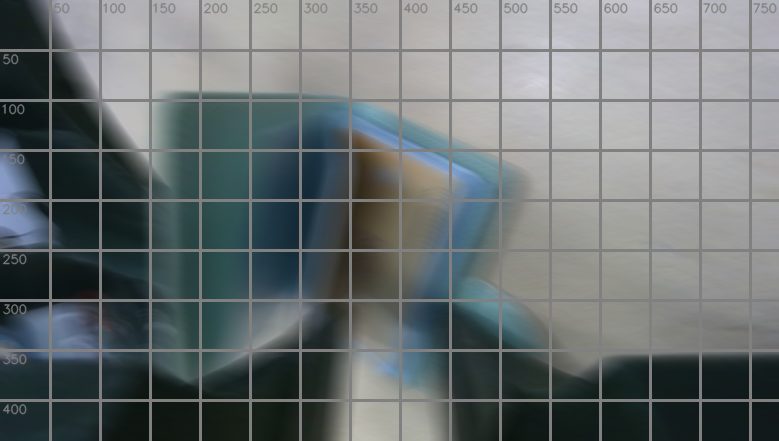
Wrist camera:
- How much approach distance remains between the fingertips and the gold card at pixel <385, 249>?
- 29 mm
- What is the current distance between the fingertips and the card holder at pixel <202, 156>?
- 84 mm
